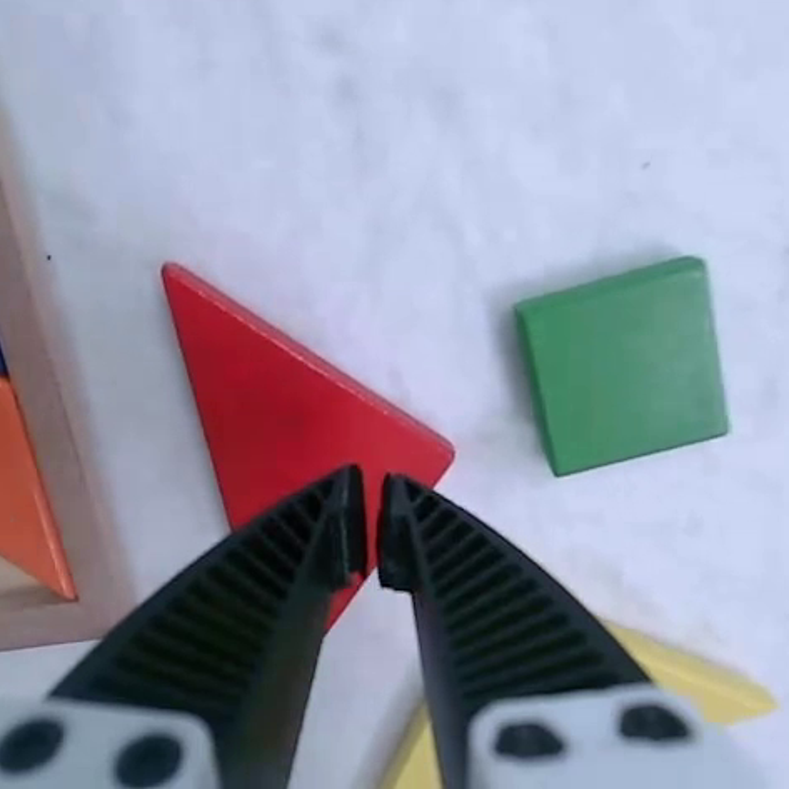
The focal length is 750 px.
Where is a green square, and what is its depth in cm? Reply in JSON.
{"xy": [624, 364], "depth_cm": 14.4}
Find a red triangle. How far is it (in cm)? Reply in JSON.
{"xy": [287, 406], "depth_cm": 14.9}
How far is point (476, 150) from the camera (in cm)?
14.4
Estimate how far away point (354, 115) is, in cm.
14.3
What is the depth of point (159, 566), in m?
0.169
